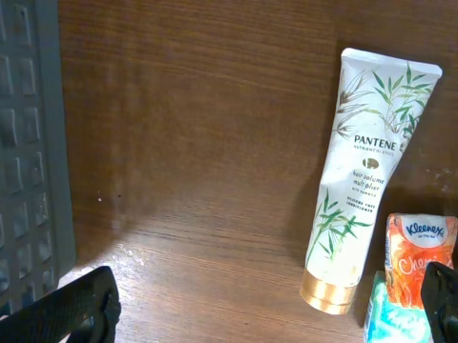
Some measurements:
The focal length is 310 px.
Starting a slow downward pan at the top of the picture, which would a viewer see before the other: the Pantene tube or the orange tissue pack?
The Pantene tube.
If a gradient fades the image to black at its bottom edge, which of the orange tissue pack or the Pantene tube would be dimmed more?
The orange tissue pack.
